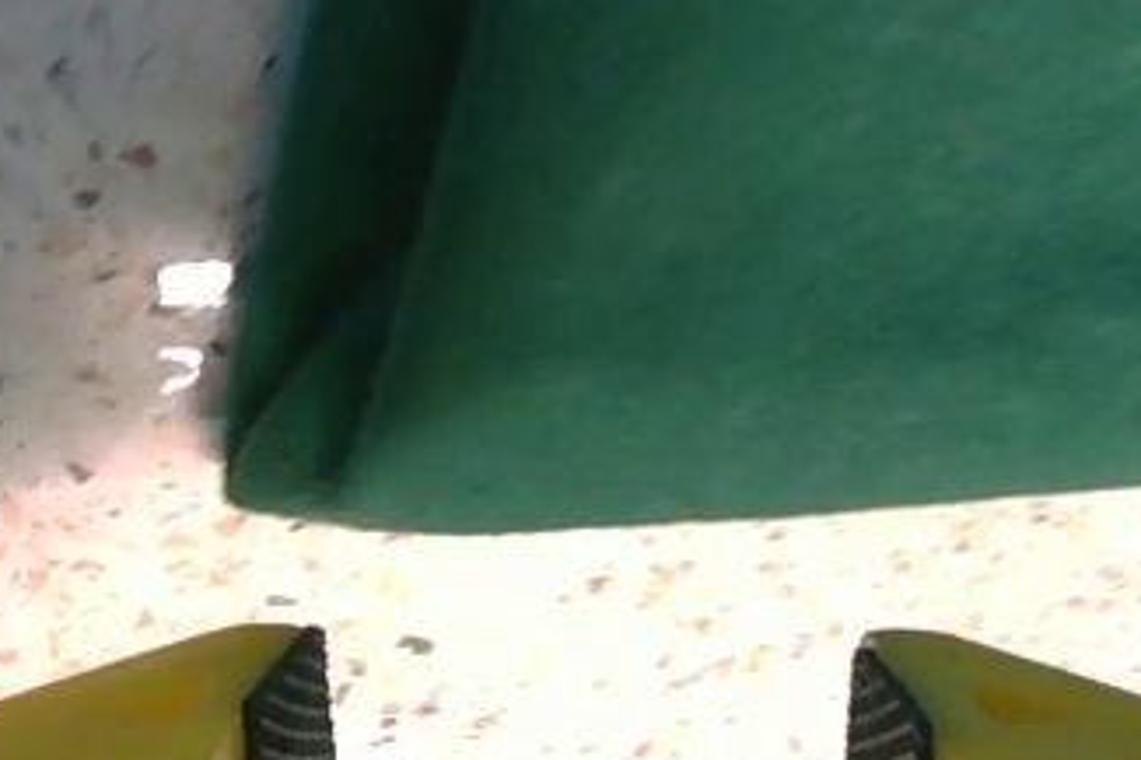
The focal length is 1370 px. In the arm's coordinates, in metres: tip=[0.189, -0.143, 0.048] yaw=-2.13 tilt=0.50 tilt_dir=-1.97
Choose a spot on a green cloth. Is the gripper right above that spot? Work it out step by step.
Green cloth: at (1079, 22)
Going straight down, the gripper lands at: (446, 509)
Gap right in the picture ≈ 0.066 m
Gap up in the picture ≈ 0.033 m
Picture right, in the arm's axes = (cos(yaw), sin(yaw)) = (cos(-2.13), sin(-2.13)) = (-0.531, -0.848)
Picture up, in the arm's axes = (-sin(yaw), cos(yaw)) = (0.848, -0.531)
Move = gap right · picture right + gap up · picture up = 0.066 · (-0.531, -0.848) + 0.033 · (0.848, -0.531) = (-0.007, -0.073) m
Target = tip + move = (0.189, -0.143) + (-0.007, -0.073) = (0.182, -0.216) m
Distance to move = √((-0.007)² + (-0.073)²) = 0.073 m
Lined up (within 0.02 m)? 0.073 ≥ 0.02, so no
